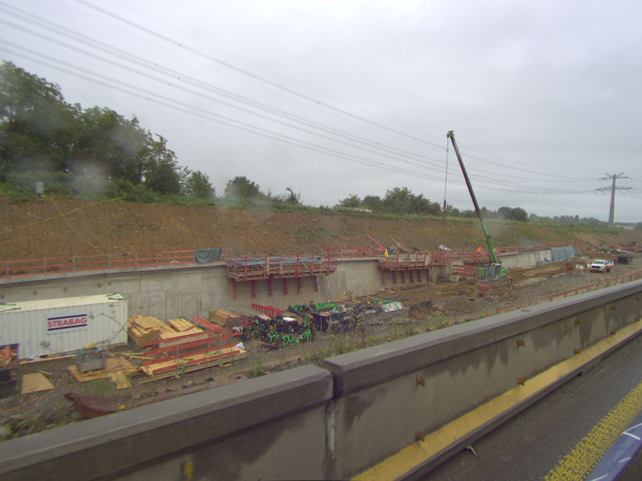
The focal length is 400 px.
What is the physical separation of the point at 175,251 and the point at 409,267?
2750 cm

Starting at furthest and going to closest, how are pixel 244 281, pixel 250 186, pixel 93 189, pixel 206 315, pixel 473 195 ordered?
pixel 250 186 > pixel 473 195 > pixel 93 189 > pixel 244 281 > pixel 206 315

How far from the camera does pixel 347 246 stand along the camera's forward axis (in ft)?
164

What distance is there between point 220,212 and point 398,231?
94.0 ft

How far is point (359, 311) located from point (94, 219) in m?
25.9

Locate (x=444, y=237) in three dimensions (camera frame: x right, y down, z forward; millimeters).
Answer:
(20797, -560, 67436)

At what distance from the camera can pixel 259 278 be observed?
1472 inches

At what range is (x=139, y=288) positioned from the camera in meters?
30.6

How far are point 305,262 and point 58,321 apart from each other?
23.0 m

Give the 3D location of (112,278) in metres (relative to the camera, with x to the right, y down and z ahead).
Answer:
(-15.59, 2.75, 29.62)

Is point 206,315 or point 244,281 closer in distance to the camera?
point 206,315

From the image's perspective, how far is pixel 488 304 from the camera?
35.7 metres

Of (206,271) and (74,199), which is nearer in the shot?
(206,271)

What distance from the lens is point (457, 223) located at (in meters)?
76.8

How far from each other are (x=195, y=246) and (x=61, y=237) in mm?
10867

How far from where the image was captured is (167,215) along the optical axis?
4107 centimetres

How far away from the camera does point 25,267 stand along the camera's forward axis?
85.3 ft

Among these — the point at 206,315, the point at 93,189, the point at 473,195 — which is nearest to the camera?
the point at 206,315

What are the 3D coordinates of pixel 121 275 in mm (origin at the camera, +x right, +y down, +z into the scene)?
(-15089, 2560, 29993)

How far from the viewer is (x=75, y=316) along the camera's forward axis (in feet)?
70.5

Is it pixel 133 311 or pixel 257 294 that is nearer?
pixel 133 311

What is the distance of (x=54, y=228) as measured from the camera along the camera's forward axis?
3342 centimetres

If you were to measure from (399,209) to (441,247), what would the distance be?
16.1 m
